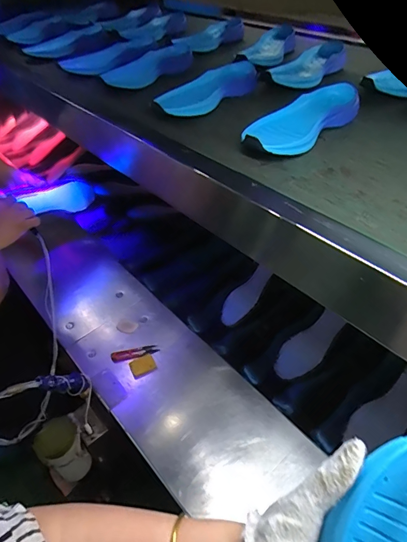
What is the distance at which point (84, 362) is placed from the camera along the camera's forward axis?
0.84 m

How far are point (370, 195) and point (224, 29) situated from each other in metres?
0.89

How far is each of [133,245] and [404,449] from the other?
42.35 inches

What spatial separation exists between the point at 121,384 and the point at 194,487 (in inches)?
9.83

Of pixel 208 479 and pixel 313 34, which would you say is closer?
pixel 208 479

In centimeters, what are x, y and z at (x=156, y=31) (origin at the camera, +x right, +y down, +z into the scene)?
(-14.9, -75.7, 121.8)

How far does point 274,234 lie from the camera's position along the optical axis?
3.137ft

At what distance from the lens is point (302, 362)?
842mm

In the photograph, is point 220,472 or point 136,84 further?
point 136,84

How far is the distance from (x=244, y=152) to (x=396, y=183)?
0.23 meters

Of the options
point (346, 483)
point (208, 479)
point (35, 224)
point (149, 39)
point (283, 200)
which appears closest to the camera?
point (346, 483)

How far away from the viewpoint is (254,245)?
38.40 inches

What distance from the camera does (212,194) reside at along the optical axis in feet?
3.35

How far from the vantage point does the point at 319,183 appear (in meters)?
0.53

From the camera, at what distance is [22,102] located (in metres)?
1.21

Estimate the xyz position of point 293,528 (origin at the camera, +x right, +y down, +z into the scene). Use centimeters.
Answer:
(6.6, 18.8, 28.2)

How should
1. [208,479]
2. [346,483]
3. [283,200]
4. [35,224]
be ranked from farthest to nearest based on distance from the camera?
1. [35,224]
2. [208,479]
3. [283,200]
4. [346,483]

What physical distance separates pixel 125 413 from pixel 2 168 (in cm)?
96.0

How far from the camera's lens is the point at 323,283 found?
938 millimetres

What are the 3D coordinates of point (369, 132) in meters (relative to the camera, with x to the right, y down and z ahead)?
(0.281, -0.234, 0.652)

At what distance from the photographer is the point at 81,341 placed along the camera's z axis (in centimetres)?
88.4

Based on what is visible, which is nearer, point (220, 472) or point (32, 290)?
point (220, 472)

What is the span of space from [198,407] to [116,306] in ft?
1.13
